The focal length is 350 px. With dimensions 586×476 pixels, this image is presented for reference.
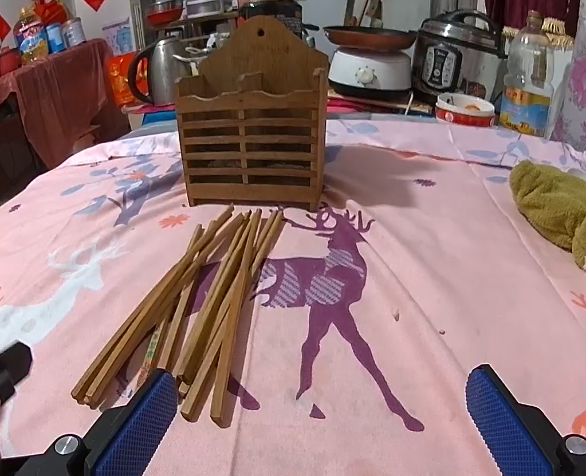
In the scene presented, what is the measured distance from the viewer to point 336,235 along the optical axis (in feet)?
0.992

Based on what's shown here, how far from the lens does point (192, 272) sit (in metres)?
0.257

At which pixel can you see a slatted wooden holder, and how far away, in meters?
[251,132], 0.327 meters

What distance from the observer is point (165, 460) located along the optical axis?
0.138m

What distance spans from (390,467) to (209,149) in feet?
1.040

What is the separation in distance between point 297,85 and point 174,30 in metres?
2.181

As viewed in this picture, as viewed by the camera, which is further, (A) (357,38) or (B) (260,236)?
(A) (357,38)

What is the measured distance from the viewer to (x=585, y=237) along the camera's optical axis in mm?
232

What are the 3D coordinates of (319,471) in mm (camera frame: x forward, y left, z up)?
(134, -10, -105)

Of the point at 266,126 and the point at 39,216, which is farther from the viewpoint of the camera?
the point at 39,216

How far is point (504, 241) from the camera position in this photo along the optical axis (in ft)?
0.928

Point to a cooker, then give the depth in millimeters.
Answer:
[459,53], 723 millimeters

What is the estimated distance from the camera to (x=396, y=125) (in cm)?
55.2

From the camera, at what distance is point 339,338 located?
20.3 cm

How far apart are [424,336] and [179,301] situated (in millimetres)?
161

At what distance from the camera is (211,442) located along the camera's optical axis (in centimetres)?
14.8

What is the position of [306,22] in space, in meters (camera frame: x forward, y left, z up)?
(2.089, -0.058, 1.481)

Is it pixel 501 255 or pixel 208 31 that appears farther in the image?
pixel 208 31

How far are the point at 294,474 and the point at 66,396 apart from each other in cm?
14.4
